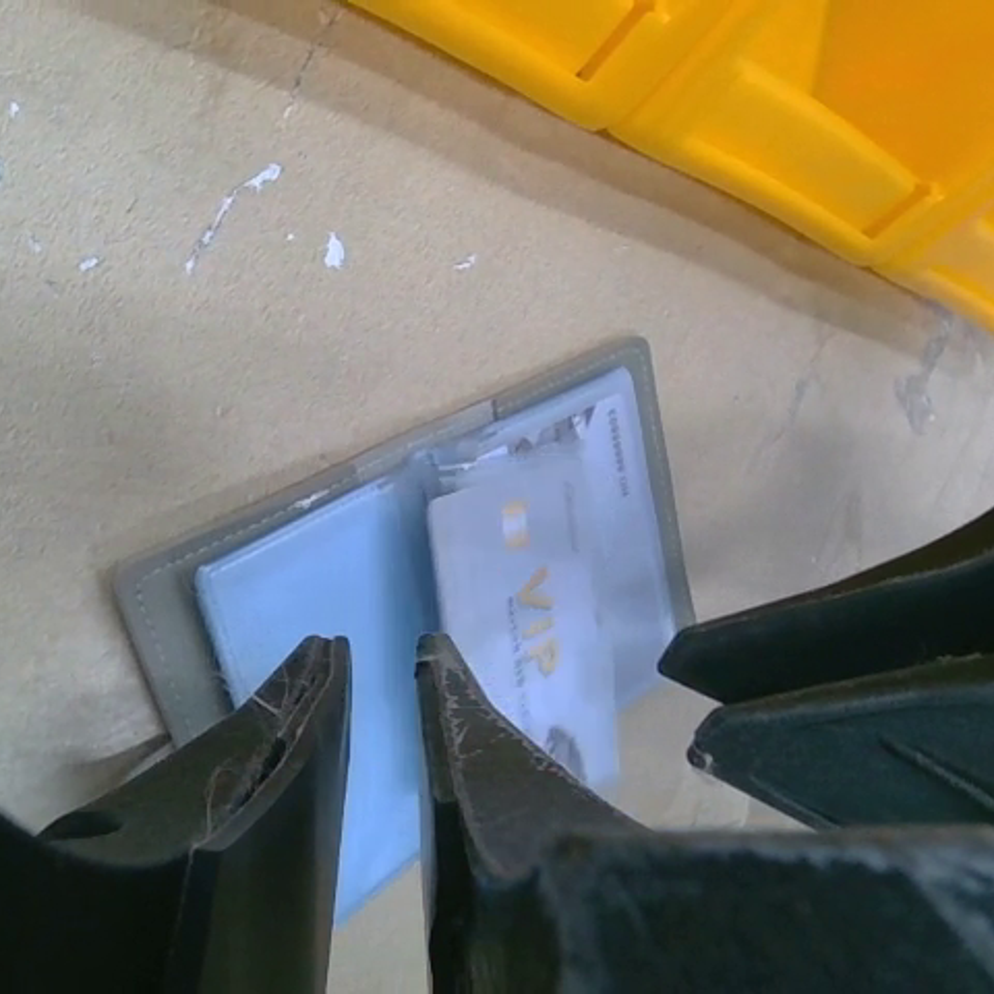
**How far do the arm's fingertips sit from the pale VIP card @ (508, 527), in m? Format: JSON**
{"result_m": 0.084}

